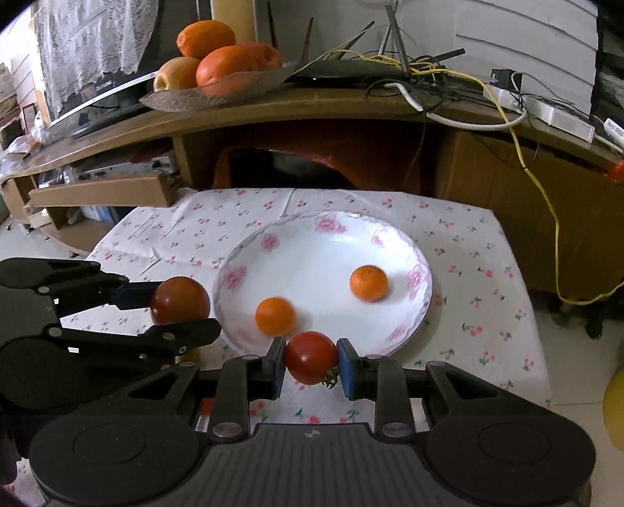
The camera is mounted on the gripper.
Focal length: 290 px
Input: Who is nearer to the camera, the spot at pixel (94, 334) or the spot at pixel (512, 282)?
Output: The spot at pixel (94, 334), by the look of it.
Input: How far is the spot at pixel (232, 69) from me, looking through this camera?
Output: It's 0.282 metres away.
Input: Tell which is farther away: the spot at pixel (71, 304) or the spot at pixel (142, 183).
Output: The spot at pixel (142, 183), I'd say.
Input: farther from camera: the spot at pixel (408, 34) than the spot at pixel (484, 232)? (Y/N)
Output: Y
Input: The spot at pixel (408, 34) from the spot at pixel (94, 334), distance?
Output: 0.738 metres or so.
